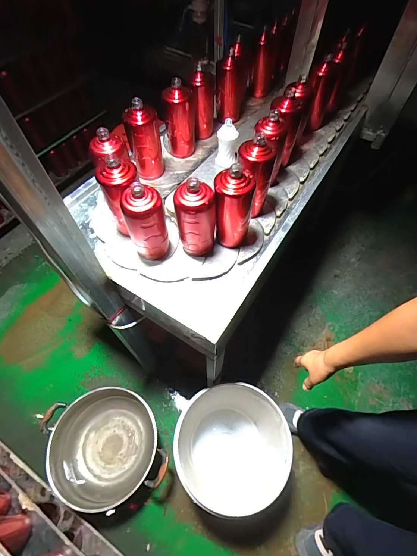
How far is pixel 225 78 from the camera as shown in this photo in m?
0.882

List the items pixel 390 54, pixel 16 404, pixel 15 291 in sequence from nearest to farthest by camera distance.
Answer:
1. pixel 390 54
2. pixel 16 404
3. pixel 15 291

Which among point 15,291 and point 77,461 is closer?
point 77,461

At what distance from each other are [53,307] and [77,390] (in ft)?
1.482

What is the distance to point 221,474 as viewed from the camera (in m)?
0.973

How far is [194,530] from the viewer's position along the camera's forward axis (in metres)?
0.925

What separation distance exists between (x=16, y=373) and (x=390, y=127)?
1.833 metres

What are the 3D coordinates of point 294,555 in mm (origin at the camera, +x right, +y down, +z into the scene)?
(273, 886, 912)

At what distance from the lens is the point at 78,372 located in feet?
4.008

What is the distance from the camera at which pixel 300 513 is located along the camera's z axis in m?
0.953

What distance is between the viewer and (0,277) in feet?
5.101

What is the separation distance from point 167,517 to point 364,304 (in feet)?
3.998

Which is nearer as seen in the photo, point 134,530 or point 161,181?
point 161,181

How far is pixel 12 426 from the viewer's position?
115.1cm

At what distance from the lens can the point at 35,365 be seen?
50.17 inches

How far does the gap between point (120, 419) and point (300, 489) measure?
675 mm

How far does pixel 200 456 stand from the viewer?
0.993 m

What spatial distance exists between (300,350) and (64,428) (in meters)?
0.953

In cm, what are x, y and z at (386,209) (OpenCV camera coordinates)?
(100.4, -38.8, 161.1)

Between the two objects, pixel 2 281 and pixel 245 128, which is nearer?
pixel 245 128

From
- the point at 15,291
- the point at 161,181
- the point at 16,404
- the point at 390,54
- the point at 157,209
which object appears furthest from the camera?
the point at 15,291

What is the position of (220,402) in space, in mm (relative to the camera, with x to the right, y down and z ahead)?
(45, 474, 1093)

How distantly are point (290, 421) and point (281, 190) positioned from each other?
81.8cm
